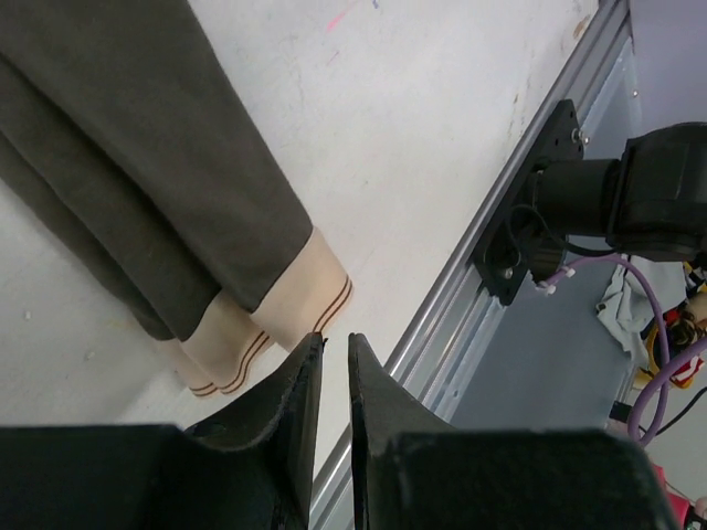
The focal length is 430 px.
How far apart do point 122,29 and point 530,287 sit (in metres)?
0.37

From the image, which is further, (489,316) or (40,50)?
(489,316)

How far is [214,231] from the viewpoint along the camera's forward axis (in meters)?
0.15

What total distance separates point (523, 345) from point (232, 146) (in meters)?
0.34

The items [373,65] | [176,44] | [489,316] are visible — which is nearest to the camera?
[176,44]

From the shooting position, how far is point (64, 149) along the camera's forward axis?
126mm

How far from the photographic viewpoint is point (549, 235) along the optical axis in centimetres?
35.9

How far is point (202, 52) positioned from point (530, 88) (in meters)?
0.30

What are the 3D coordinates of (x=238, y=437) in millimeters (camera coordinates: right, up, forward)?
(-19, -26, 66)

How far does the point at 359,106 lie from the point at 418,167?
61mm

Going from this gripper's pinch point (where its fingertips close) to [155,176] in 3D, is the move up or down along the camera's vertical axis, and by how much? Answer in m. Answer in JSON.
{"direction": "up", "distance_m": 0.054}

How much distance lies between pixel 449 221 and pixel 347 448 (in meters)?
0.17

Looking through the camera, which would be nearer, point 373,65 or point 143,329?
point 143,329

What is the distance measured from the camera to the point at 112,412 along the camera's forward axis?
0.17 meters

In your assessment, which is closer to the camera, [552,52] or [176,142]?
[176,142]

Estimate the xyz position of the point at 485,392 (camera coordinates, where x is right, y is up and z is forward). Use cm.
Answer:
(10.7, -10.6, 36.9)

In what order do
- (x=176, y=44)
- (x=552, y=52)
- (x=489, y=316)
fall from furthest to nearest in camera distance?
(x=552, y=52) → (x=489, y=316) → (x=176, y=44)

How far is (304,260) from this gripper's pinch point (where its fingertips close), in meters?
0.04

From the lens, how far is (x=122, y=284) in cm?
14.8

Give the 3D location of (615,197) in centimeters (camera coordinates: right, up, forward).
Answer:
(18.3, 5.1, 30.7)

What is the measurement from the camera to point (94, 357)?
0.16 m

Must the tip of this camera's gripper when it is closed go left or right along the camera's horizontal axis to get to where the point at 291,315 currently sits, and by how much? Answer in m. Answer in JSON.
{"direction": "left", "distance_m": 0.020}

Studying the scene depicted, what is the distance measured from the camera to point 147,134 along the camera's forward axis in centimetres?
13.5

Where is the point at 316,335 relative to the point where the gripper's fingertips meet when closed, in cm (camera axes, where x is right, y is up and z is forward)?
(-0.7, 0.1, 0.2)

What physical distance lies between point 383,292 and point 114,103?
0.581 feet

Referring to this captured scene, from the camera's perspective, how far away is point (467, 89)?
0.990ft

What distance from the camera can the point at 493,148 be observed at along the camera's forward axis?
13.25 inches
